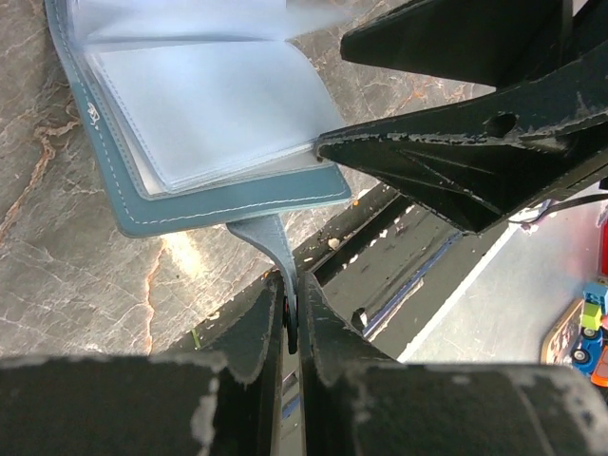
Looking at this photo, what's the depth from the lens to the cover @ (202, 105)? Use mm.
151 mm.
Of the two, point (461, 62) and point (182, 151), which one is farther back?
Point (461, 62).
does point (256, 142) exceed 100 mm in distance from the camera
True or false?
True.
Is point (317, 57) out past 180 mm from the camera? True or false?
True.
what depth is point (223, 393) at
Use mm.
33 mm.
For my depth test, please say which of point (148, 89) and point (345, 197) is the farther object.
Point (345, 197).
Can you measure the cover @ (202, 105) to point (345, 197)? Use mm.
68 mm.
